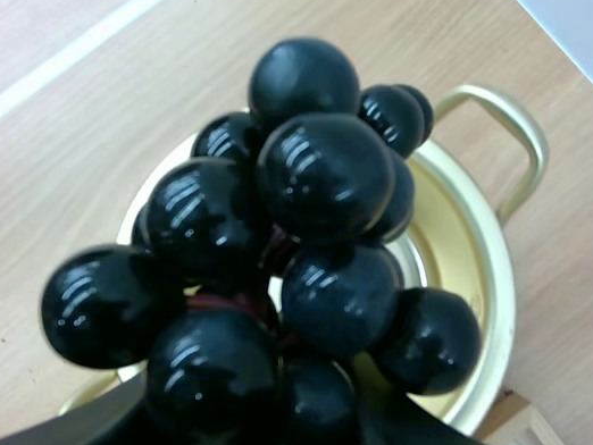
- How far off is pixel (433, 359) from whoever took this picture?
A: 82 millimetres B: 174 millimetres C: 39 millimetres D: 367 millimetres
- A
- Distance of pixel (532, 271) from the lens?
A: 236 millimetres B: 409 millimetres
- A
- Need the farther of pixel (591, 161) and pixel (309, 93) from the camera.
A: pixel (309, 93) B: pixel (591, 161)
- B
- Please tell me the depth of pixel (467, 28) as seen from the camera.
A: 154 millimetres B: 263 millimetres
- B
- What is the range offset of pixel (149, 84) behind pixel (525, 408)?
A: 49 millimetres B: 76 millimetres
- B
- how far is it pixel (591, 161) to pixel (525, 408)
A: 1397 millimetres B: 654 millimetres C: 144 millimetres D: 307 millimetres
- C
